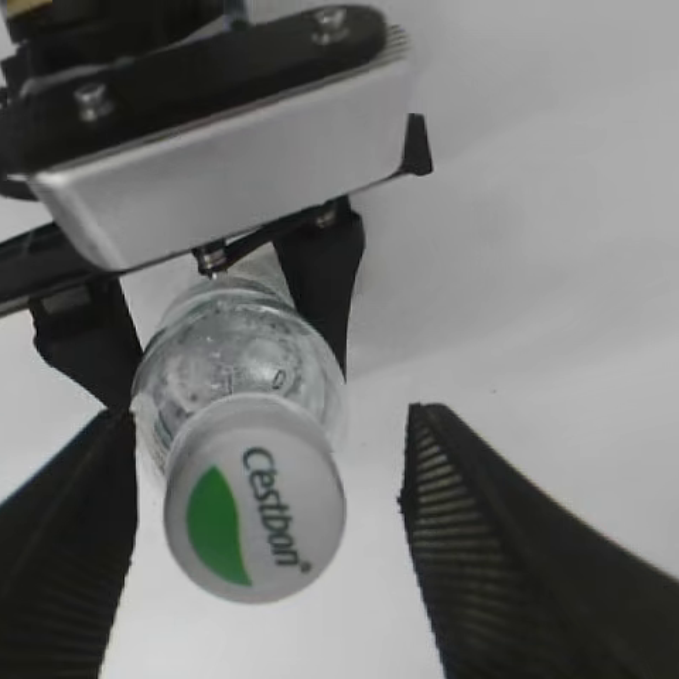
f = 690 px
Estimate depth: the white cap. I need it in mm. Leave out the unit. 112
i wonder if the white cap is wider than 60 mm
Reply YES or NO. NO.
